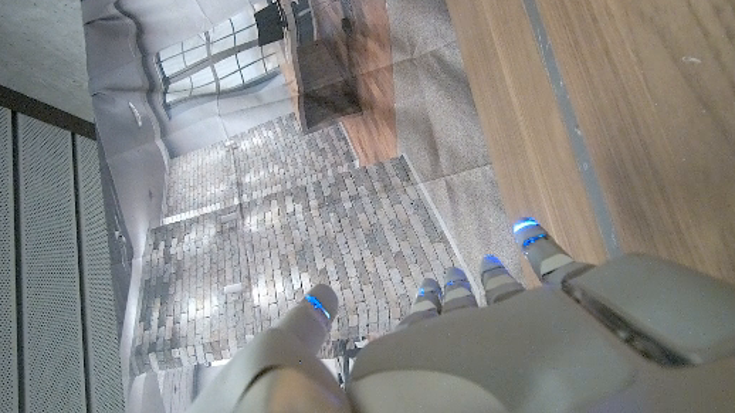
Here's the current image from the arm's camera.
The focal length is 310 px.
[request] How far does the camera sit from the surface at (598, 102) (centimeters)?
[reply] 19.3 centimetres.
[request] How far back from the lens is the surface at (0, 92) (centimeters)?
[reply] 120.5 centimetres.
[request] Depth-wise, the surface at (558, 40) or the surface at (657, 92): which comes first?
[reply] The surface at (657, 92).
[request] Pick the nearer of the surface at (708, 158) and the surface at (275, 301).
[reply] The surface at (708, 158).
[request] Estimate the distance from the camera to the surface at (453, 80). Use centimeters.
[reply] 55.8 centimetres.
